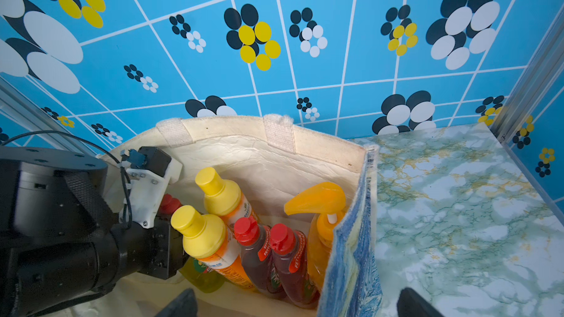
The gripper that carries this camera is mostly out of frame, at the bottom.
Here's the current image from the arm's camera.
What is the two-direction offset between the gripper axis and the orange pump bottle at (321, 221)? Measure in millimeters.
29 right and 43 down
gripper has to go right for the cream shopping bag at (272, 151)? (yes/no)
No.
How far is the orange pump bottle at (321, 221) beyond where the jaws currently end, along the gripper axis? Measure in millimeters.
114
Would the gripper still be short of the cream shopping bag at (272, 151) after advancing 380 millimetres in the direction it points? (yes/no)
No.
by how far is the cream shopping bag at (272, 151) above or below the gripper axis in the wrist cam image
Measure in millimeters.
11 up
